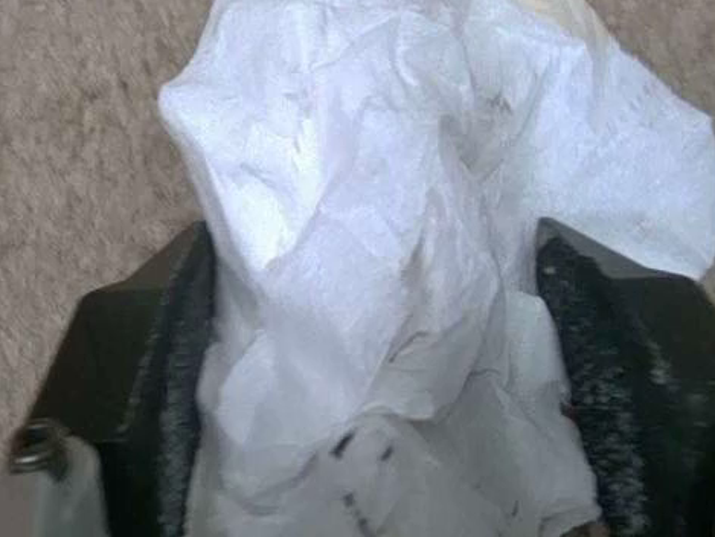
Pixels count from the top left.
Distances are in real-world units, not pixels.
**what is distance between the point at (505, 96) and the point at (636, 112)
Tell me briefly.**
They're about 2.6 cm apart.

**What is the distance between the point at (529, 70) and the point at (683, 147), measured point to point? Tell me briefly.**
Somewhere around 3.1 cm.

**Estimate the distance that separates the point at (519, 202) and the point at (638, 104). Tell me briefly.**
About 3.0 cm apart.

**How far does the camera sit from the point at (636, 112)? Tell me briefly.**
Somewhere near 14.4 cm.

**Compute the depth of the point at (638, 104) in camera coordinates. Tell me briefly.**
Roughly 14.5 cm from the viewpoint.

**Find the distance between the point at (683, 147) and the camera. Tell me briefly.**
Close to 14.3 cm.

**Depth to the point at (529, 70), please. Tell me briefly.**
The camera is 14.2 cm from the point at (529, 70).

